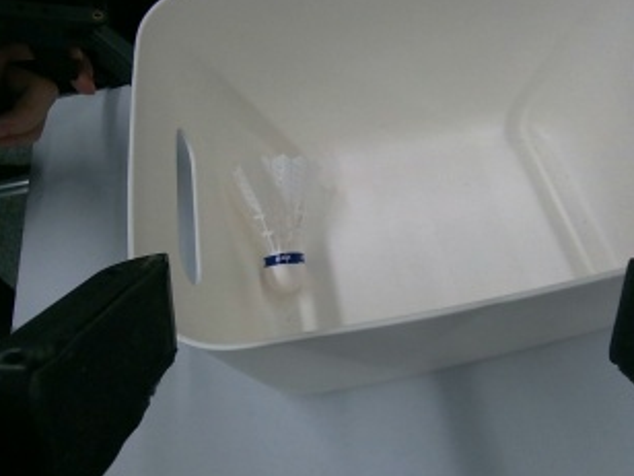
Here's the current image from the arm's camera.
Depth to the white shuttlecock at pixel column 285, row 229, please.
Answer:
Roughly 30.3 centimeters.
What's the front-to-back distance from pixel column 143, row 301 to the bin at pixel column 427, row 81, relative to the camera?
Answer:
Just about 21.7 centimeters.
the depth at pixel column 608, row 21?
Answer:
Depth: 24.6 centimeters.
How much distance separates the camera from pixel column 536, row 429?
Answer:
Looks like 24.3 centimeters.
